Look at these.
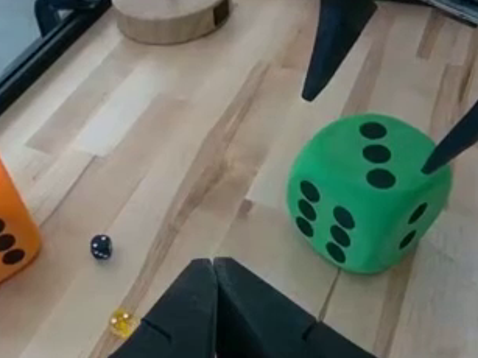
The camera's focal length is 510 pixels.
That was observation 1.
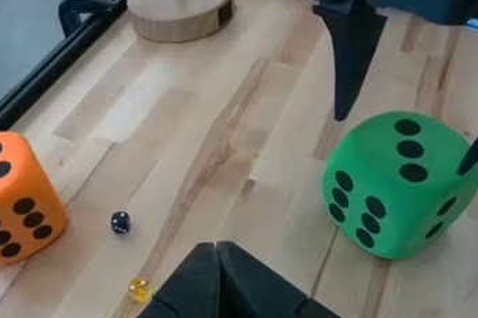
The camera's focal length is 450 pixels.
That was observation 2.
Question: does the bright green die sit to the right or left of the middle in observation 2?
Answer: right

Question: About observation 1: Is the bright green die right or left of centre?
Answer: right

